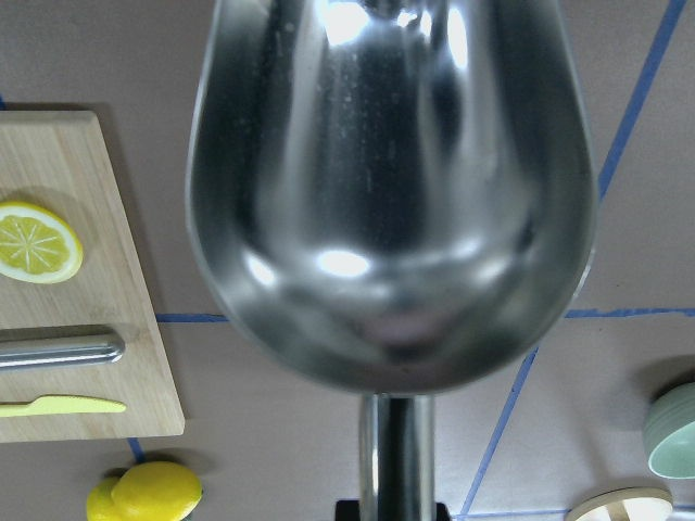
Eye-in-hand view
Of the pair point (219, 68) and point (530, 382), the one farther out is point (530, 382).
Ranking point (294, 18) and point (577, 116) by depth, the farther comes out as point (577, 116).
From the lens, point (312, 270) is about 94 mm away.
